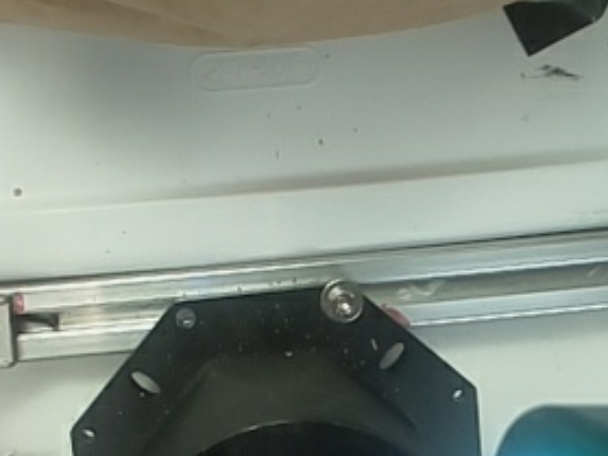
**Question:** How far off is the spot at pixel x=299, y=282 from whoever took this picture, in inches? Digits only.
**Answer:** 12.5

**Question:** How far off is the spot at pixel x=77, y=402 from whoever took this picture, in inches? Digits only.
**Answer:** 12.9

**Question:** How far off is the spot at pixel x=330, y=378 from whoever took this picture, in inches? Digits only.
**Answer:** 11.0

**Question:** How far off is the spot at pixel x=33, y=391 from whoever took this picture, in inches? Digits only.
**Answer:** 12.8

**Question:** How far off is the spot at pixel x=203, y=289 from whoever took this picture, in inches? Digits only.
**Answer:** 12.4

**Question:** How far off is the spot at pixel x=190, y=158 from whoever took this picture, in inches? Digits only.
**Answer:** 12.1

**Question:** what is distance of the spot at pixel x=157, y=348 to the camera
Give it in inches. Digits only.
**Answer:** 12.0

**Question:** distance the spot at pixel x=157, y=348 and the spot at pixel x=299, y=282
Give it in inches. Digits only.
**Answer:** 2.7

